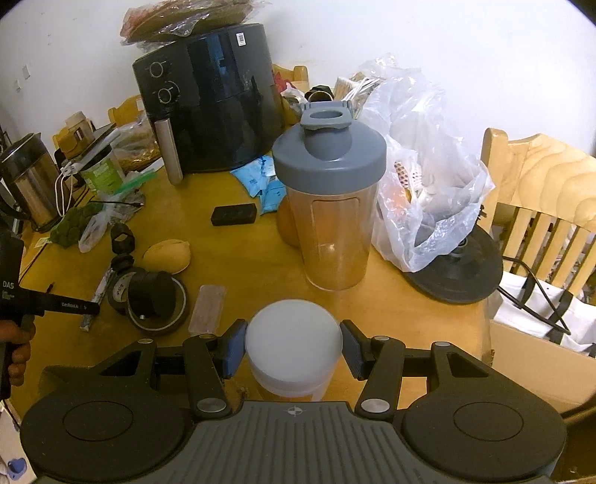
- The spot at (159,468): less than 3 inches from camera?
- yes
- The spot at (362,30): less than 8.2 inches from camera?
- no
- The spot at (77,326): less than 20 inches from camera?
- yes
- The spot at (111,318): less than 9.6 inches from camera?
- no
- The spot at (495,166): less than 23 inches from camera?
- yes
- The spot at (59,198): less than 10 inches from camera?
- no
